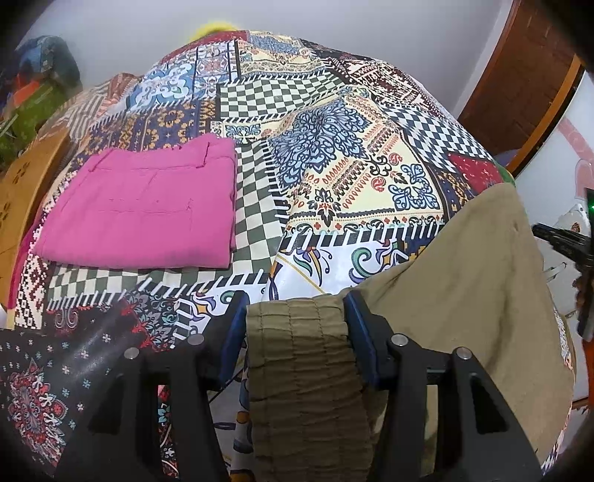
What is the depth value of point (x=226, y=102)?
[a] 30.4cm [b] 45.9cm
[a]
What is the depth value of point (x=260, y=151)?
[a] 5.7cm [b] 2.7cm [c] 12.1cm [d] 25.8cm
[d]
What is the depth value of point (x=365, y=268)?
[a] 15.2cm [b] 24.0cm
[a]
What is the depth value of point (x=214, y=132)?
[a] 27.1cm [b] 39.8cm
[a]
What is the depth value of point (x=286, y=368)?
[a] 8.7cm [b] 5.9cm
[a]
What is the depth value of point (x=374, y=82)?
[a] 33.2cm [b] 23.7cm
[a]
